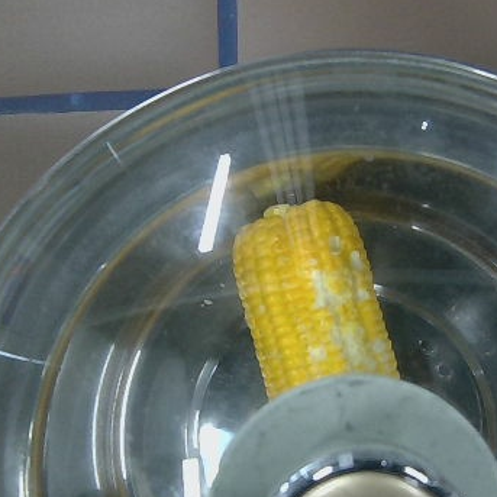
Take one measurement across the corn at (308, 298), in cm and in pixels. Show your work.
Real size ≈ 4.9 cm
Edge pixels: (245, 316), (372, 281)
Size in the image = √((372 − 245)² + (316 − 281)²) = 132 px
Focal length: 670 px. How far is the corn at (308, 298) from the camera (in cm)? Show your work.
Distance from the camera = focal length × real size ÷ size in the image = 670 × 4.9 ÷ 132 = 24.9 cm
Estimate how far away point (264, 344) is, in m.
0.248
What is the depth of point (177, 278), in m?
0.253
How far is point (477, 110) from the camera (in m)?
0.204
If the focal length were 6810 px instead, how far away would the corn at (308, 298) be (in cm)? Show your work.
Distance from the camera = focal length × real size ÷ size in the image = 6810 × 4.9 ÷ 132 = 252.8 cm
